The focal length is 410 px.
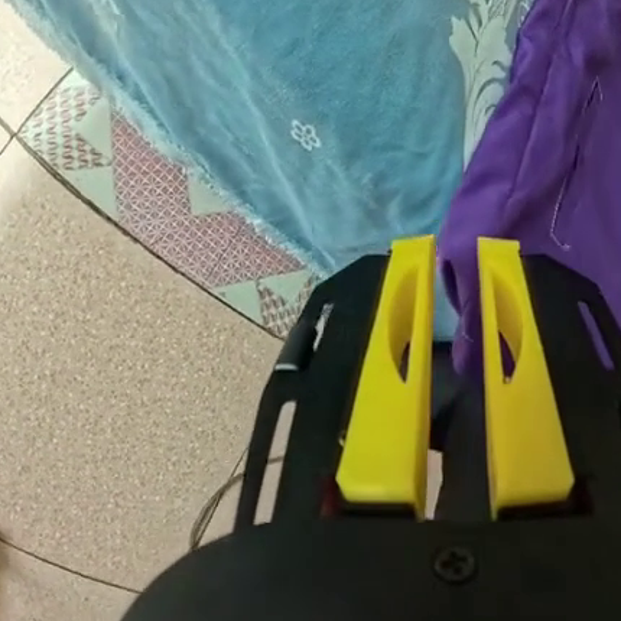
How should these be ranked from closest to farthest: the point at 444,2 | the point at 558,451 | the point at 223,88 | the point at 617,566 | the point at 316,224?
the point at 617,566, the point at 558,451, the point at 444,2, the point at 223,88, the point at 316,224

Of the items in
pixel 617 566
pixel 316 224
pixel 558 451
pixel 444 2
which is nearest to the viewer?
pixel 617 566

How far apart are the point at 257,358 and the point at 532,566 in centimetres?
79.6

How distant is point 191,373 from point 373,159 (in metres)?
0.640

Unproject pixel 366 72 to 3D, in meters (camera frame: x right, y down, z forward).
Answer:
(0.023, -0.127, 0.196)

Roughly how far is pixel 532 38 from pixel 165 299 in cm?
68.1

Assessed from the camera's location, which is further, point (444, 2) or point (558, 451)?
point (444, 2)

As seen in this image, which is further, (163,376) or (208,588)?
(163,376)

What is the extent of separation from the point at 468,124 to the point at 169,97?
9.87 inches

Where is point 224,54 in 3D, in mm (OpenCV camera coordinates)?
(-62, -147, 217)

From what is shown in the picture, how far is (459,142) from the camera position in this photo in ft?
0.732

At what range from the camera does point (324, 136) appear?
231mm

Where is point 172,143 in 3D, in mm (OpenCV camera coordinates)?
(-152, -163, 401)

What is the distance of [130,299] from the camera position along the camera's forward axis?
707 millimetres

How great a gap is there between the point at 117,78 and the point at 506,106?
36.9 centimetres

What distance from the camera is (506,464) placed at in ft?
0.206

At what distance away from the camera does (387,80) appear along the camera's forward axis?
198 mm

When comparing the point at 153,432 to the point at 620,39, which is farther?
the point at 153,432

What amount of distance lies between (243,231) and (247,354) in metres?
0.233

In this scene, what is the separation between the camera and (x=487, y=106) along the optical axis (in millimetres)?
224

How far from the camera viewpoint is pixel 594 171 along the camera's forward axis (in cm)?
29.0

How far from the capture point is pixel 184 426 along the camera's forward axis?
2.589ft

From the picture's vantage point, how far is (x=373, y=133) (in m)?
0.219
